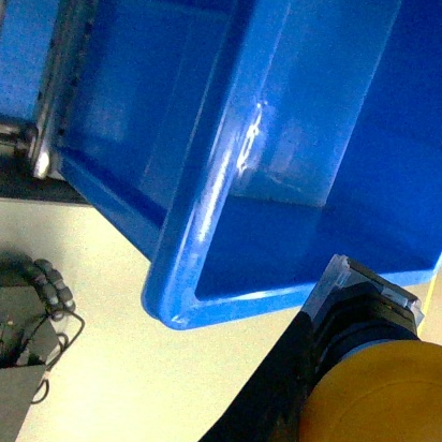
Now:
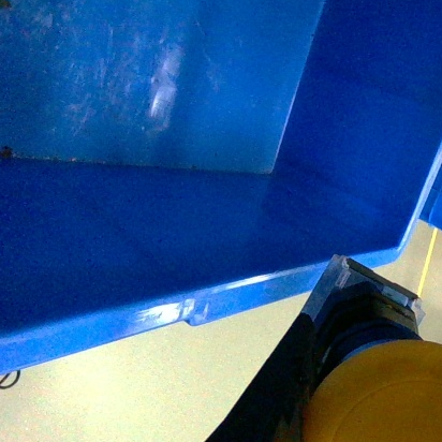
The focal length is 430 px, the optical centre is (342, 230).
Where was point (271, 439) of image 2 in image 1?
on the gripper
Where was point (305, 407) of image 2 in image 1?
on the gripper
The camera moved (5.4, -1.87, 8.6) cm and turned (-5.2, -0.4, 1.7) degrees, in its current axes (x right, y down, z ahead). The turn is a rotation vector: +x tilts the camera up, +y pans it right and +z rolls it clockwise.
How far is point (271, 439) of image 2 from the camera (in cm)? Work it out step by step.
Same point in image 1: it moves with the camera, so can't triangulate
Depth ≈ 6.3 cm
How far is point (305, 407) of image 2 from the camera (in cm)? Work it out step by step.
Same point in image 1: it moves with the camera, so can't triangulate
Depth ≈ 7.7 cm
